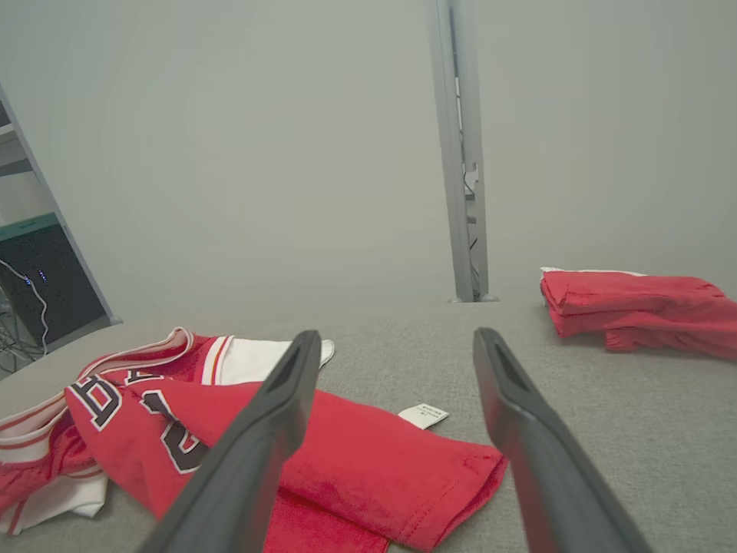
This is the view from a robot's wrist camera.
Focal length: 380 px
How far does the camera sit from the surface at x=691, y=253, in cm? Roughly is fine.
Around 63 centimeters.
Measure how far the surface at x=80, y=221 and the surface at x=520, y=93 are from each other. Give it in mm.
Around 1064 millimeters.
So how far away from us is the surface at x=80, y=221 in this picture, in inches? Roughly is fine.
Around 39 inches.
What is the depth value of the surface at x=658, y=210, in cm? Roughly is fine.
Around 62 centimeters.
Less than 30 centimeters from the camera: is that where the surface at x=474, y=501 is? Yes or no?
Yes.
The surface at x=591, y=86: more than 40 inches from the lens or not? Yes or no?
No.
